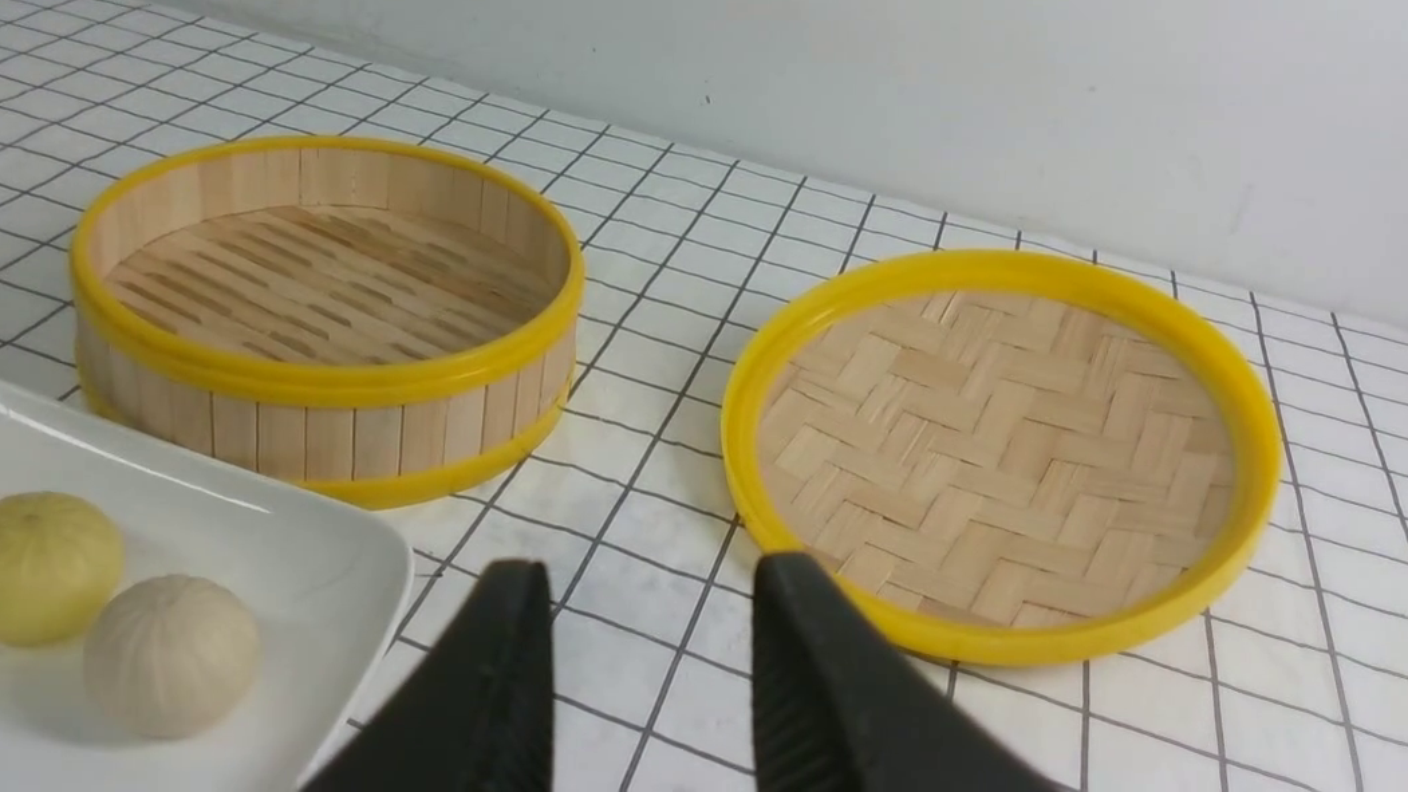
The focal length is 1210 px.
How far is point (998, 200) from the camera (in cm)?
80.9
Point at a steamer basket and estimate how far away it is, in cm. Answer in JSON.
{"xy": [328, 280], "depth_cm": 59.6}
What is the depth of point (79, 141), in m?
0.76
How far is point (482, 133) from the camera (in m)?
0.84
